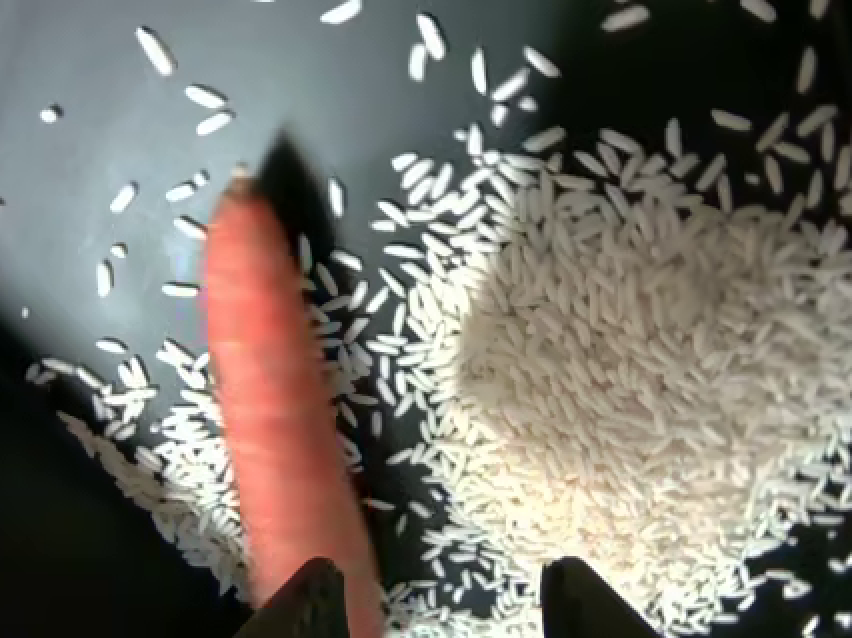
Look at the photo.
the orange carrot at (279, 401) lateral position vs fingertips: left by 2.8 cm
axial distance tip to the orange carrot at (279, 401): 3.3 cm
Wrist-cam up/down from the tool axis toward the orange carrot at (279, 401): up
